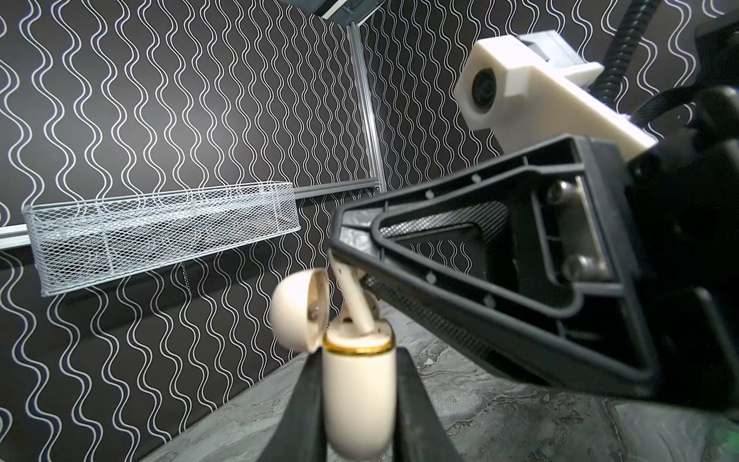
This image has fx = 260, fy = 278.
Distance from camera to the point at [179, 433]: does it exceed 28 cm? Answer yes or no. yes
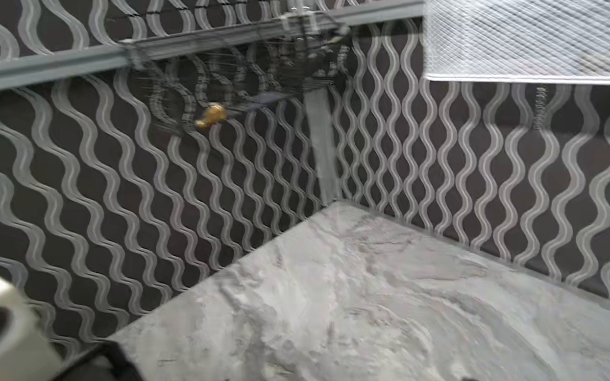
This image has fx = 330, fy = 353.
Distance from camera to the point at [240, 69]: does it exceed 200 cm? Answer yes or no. no
